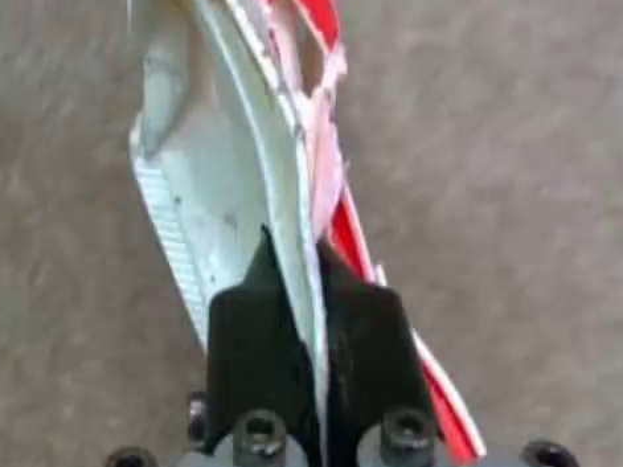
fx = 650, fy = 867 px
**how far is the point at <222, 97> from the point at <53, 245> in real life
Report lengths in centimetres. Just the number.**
7.4

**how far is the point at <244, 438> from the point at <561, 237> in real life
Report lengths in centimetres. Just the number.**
17.2

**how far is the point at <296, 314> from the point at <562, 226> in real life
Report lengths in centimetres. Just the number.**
15.1

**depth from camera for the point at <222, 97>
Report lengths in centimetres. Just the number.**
12.9

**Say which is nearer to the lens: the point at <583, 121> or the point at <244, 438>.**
point at <244, 438>

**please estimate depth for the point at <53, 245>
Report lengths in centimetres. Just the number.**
17.4

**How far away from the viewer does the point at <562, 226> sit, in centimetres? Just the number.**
23.5

